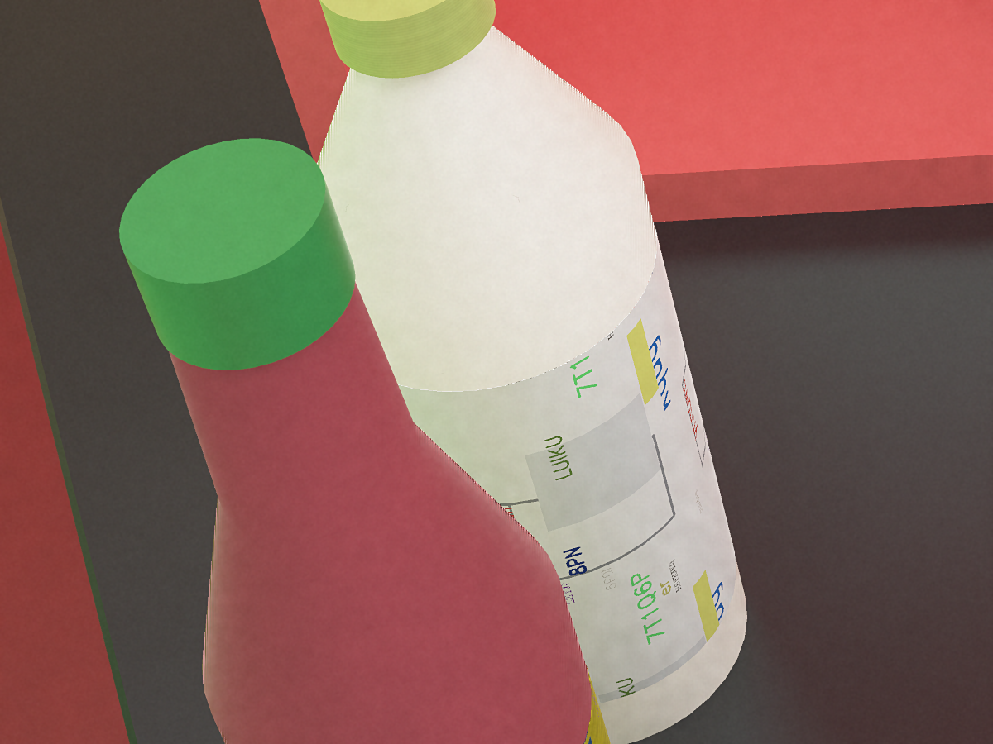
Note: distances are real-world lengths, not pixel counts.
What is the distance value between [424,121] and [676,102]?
0.742 ft

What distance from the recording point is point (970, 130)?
2.400ft

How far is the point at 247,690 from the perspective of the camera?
0.472 meters

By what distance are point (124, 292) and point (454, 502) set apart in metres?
0.331

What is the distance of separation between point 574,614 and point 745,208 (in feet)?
0.556

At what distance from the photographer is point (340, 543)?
45.2 cm

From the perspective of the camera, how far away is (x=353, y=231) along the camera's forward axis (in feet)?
1.834

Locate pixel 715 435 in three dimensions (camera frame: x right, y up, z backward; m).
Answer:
(0.050, -0.015, -0.700)

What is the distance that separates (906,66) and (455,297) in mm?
236

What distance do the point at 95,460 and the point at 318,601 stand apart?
29.2cm

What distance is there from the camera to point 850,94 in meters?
0.750

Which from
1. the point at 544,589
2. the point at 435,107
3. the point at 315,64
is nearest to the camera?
the point at 544,589

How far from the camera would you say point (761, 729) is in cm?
63.6

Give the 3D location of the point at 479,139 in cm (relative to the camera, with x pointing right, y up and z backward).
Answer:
(-0.3, 4.2, -54.7)

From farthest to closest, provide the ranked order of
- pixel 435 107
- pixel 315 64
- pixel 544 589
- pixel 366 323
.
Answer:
pixel 315 64
pixel 435 107
pixel 544 589
pixel 366 323

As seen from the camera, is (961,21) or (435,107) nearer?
(435,107)

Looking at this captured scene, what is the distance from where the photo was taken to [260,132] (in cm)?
81.6

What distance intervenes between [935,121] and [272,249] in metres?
0.349

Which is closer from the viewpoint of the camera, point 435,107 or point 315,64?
point 435,107

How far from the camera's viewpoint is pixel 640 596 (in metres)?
0.614

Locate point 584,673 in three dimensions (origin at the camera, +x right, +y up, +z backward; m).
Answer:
(0.014, -0.049, -0.498)

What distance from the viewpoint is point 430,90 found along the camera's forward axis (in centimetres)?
54.4
